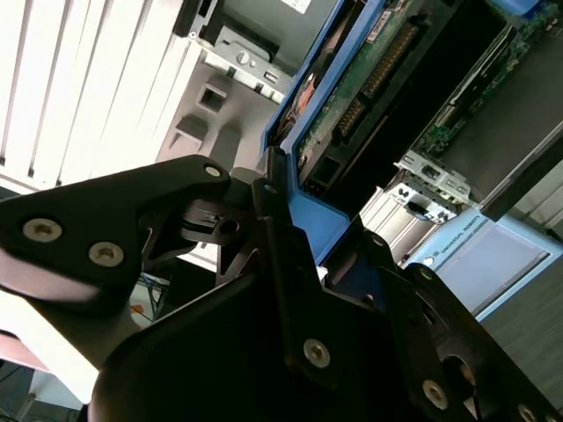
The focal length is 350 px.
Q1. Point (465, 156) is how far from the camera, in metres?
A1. 0.440 metres

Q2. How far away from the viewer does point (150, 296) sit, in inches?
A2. 61.2 inches

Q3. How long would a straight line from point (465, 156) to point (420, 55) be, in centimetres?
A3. 38.0 centimetres

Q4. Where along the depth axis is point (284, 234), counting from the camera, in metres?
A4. 0.095 metres

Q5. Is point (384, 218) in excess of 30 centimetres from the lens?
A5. yes

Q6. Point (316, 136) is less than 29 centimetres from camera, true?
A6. yes

